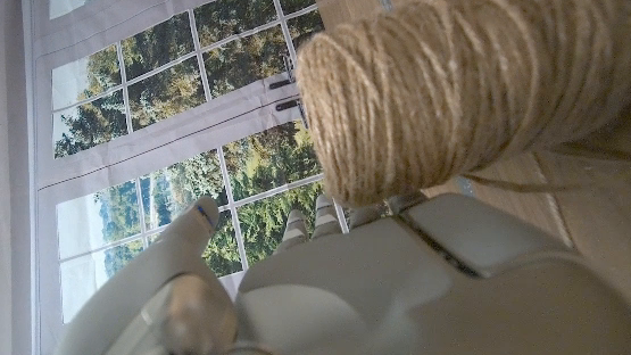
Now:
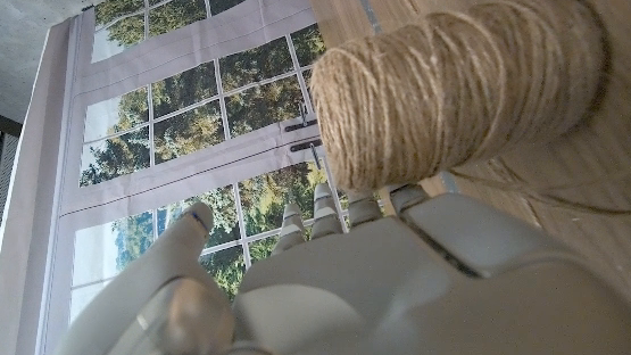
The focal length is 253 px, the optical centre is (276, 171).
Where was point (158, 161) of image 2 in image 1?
[136, 127]
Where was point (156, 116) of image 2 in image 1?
[129, 78]
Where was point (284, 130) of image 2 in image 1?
[269, 87]
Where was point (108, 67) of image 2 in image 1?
[70, 24]
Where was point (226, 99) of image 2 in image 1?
[205, 55]
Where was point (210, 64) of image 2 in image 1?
[185, 15]
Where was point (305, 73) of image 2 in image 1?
[289, 22]
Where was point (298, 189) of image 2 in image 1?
[285, 150]
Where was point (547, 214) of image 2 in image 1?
[553, 164]
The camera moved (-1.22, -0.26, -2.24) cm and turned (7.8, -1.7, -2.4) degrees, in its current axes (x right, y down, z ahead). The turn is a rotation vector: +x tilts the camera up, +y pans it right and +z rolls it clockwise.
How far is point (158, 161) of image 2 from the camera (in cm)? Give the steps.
Match in image 1: (136, 127)
Lens distortion: small
Corrected for the turn = (136, 127) rotated by (-7.8, 1.7, 2.4) degrees = (149, 157)
Parallax in x = 149 − 158 = -9 px, too small to triangulate
Depth by eye ≈ 62.0 cm
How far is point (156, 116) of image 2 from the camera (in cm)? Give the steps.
Match in image 1: (129, 78)
Lens distortion: small, but non-square pixels can throw off triangulation
Depth by eye ≈ 66.5 cm
